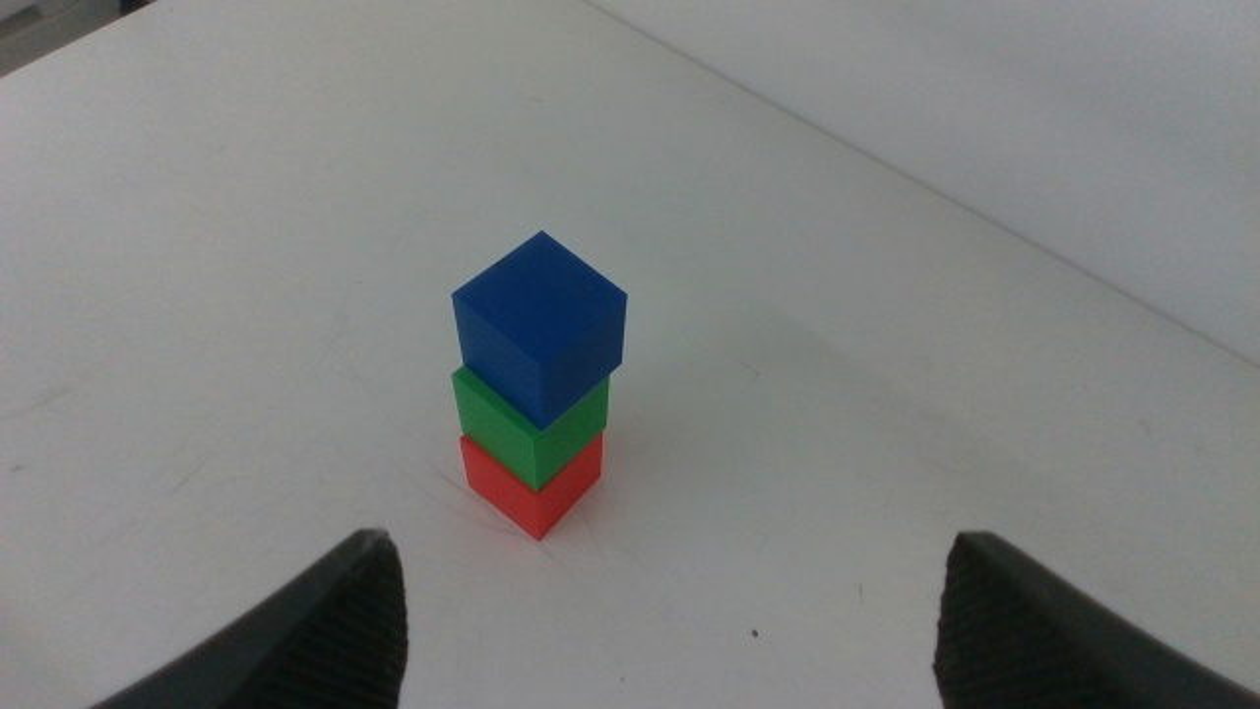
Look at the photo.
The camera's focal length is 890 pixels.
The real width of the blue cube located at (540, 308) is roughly 2.7 inches.
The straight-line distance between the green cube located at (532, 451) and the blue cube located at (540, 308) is 2.7 inches.
